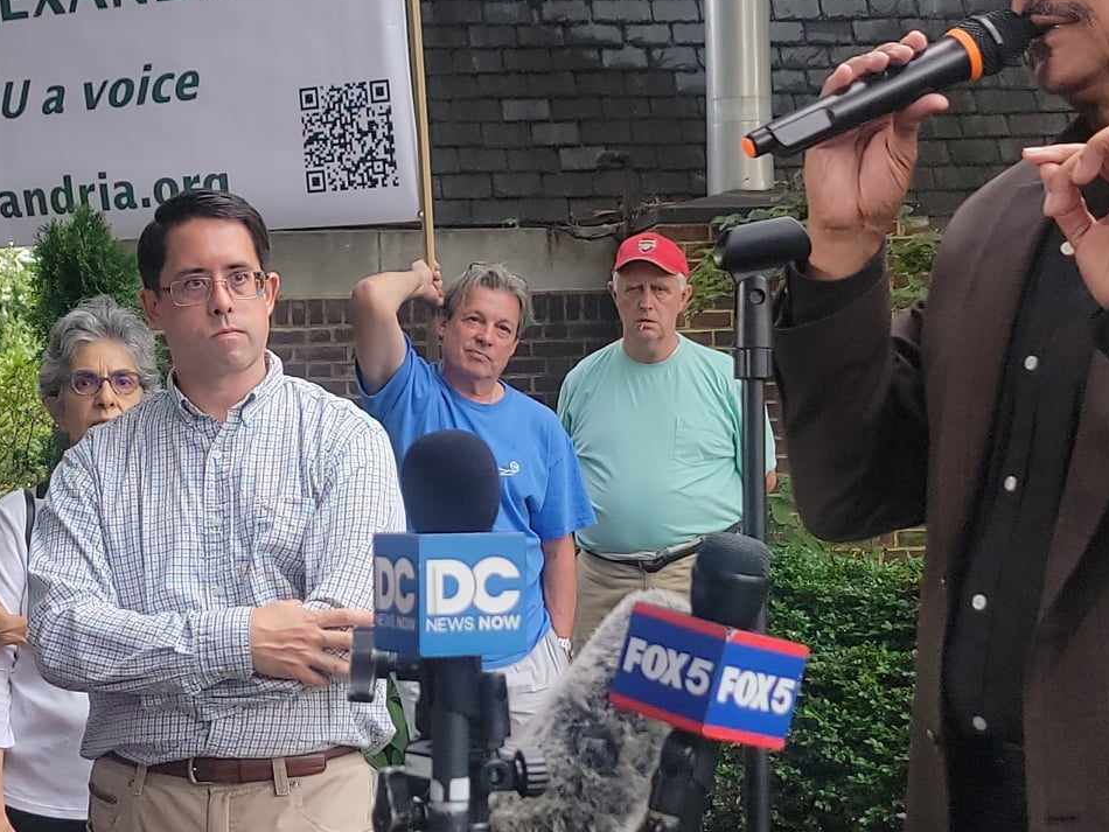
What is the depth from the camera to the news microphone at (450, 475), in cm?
234.4
